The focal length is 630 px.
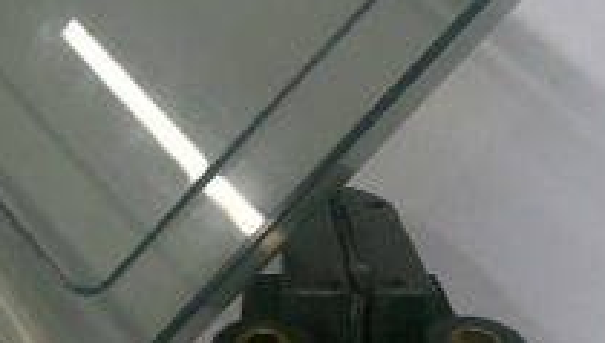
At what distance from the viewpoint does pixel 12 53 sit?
127mm

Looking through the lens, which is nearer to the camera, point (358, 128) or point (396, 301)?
point (396, 301)

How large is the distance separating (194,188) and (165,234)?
0.010 meters

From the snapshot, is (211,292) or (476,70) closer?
(211,292)

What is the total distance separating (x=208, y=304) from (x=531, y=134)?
0.071m

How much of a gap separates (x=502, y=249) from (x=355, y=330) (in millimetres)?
48

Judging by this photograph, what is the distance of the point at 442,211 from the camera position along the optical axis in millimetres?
117

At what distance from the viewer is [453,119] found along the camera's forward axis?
0.406ft

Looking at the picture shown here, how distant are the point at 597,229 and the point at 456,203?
26 millimetres

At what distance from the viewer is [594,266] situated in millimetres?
114

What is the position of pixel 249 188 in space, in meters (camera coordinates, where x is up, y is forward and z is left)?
(-0.003, 0.100, 0.009)

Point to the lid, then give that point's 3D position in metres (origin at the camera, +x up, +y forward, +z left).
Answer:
[105, 41], at (0.027, 0.128, 0.041)

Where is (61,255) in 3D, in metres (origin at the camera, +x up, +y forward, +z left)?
(-0.015, 0.112, 0.044)

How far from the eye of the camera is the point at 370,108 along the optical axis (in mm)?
109

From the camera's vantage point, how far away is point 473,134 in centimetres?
12.3

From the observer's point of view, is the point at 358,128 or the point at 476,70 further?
the point at 476,70

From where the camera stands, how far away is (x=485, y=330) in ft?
0.237

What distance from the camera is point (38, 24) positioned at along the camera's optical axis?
13.0 centimetres
